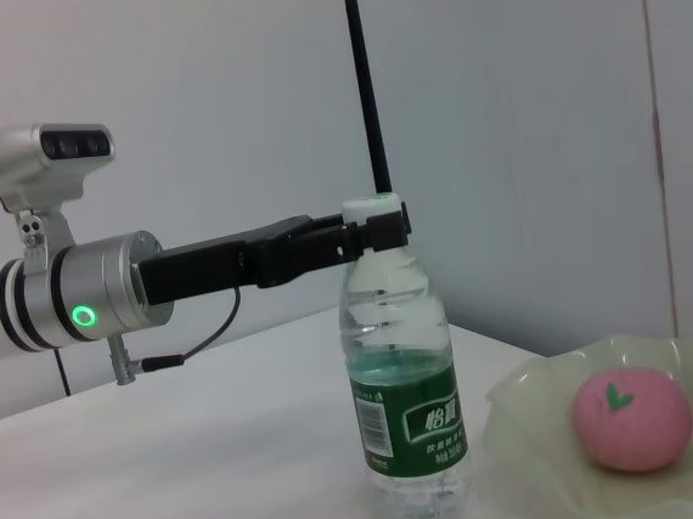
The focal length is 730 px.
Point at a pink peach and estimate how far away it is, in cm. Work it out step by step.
Pixel: (630, 418)
Endpoints: (624, 368), (642, 472)
Size in pixels = sqrt((642 - 624)**2 + (472 - 368)**2) = 106 px
Physical size ~ 6.2 cm
Distance from the camera = focal length * physical size / size in pixels = 730 * 6.2 / 106 = 42.7 cm
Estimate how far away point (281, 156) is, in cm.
84.4
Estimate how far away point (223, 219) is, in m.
0.826
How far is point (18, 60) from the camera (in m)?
0.711
